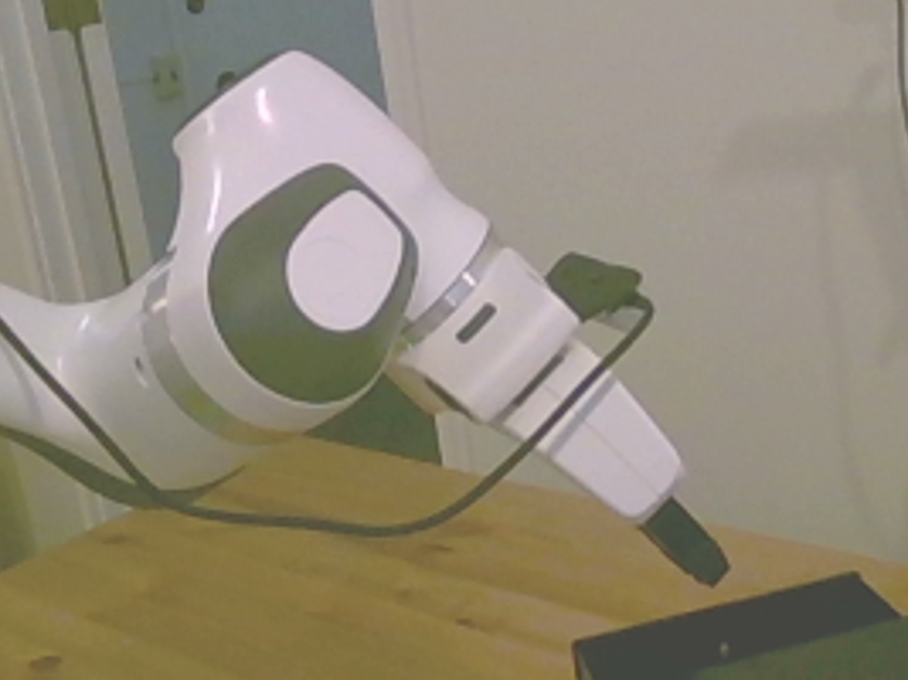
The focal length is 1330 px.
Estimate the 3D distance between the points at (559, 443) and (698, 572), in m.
0.157
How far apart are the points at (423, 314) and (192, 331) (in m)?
0.121
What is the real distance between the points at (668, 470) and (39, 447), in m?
0.274
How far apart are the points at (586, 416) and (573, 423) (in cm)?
0.7
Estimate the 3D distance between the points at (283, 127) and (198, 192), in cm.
4.6
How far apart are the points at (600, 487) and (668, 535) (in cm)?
11.1
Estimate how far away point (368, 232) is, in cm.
54.9
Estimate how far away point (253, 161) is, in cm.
55.7
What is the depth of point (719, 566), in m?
0.685
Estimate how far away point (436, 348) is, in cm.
60.1
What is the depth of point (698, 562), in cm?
67.9
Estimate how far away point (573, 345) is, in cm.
58.2
